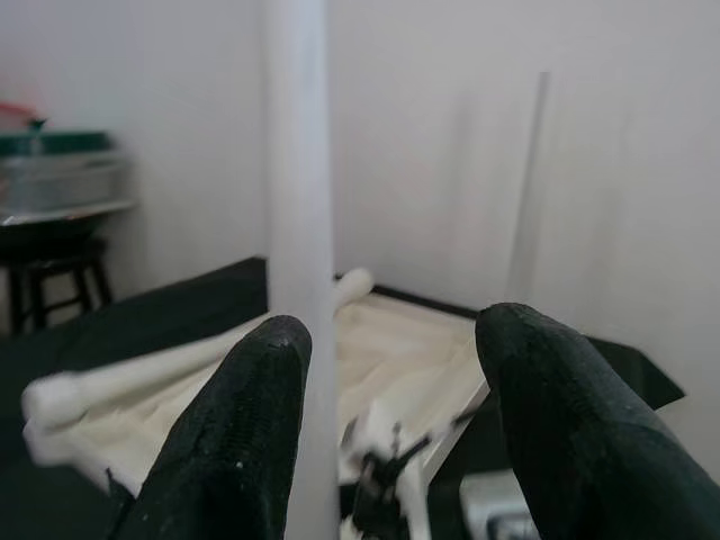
Operator: Do you think the spot at pixel (656, 423) or the spot at pixel (422, 38) is closer to the camera?
a: the spot at pixel (422, 38)
b: the spot at pixel (656, 423)
Robot: b
Operator: Could you figure out which of the spot at pixel (395, 440) and the spot at pixel (588, 440) is farther away?
a: the spot at pixel (588, 440)
b: the spot at pixel (395, 440)
Robot: b
Operator: How far back from the lens is the spot at pixel (518, 458)?
a: 29.5 cm
b: 12.2 cm
c: 19.0 cm
d: 7.8 cm
Robot: d
Operator: Is the spot at pixel (369, 369) nearer the camera than the spot at pixel (426, 183) is?
a: No
b: Yes
Robot: b
